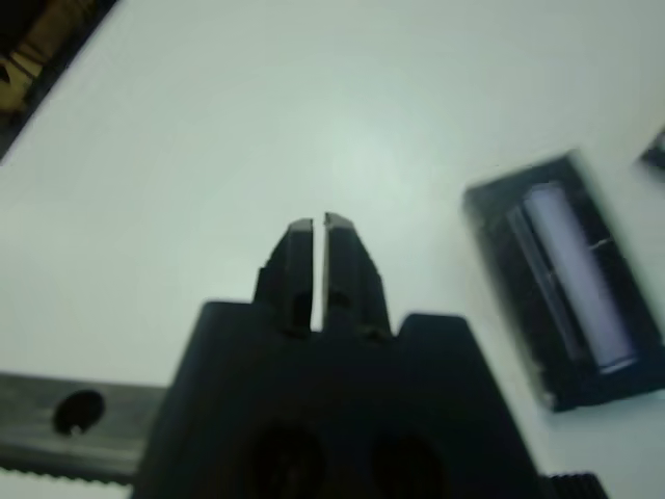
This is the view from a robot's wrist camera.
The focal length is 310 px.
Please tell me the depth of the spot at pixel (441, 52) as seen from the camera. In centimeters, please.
21.5
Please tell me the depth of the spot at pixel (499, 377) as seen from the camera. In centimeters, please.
16.3
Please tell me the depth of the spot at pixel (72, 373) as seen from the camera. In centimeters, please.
27.7
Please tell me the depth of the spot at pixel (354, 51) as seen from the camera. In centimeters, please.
24.2
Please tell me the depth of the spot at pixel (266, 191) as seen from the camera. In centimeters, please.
24.5
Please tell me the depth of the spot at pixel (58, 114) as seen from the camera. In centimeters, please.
38.9
